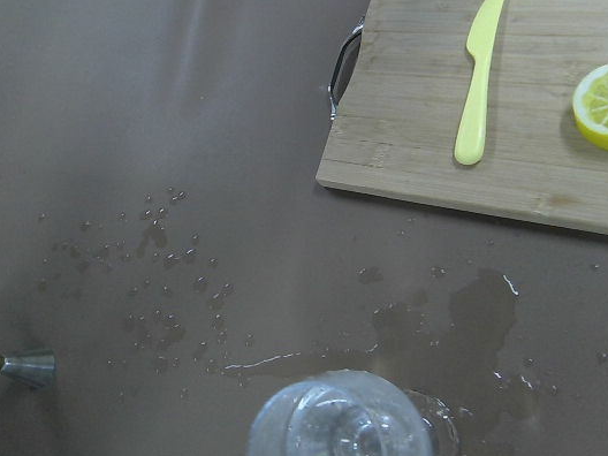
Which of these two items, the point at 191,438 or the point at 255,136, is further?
the point at 255,136

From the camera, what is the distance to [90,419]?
1.651 feet

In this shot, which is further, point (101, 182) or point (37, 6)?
point (37, 6)

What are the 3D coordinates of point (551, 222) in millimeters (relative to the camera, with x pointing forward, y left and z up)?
(393, -180, 4)

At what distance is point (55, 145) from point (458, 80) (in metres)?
0.476

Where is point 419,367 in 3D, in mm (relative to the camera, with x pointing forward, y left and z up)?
(406, -87, -105)

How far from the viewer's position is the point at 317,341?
0.442 m

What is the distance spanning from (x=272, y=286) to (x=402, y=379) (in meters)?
0.137

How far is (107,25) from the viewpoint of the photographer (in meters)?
0.675

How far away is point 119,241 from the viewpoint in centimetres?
55.7

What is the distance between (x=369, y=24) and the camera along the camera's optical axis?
498 mm

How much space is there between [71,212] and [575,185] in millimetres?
503

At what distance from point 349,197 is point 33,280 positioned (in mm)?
369

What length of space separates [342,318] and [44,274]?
34.9cm

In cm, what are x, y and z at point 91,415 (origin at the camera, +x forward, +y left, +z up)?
(50.5, 20.1, -17.7)

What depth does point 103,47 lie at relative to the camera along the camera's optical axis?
665mm

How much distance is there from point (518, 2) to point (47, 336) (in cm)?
55.3

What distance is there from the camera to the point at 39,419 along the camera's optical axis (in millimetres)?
526

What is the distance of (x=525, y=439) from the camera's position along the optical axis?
0.367 metres

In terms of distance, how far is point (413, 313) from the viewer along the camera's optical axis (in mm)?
420

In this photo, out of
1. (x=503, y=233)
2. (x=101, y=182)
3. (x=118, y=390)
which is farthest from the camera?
(x=101, y=182)

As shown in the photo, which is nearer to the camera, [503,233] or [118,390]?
[503,233]

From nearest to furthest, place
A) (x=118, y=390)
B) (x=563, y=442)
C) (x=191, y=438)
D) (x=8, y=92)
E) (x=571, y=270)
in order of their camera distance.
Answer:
1. (x=563, y=442)
2. (x=571, y=270)
3. (x=191, y=438)
4. (x=118, y=390)
5. (x=8, y=92)
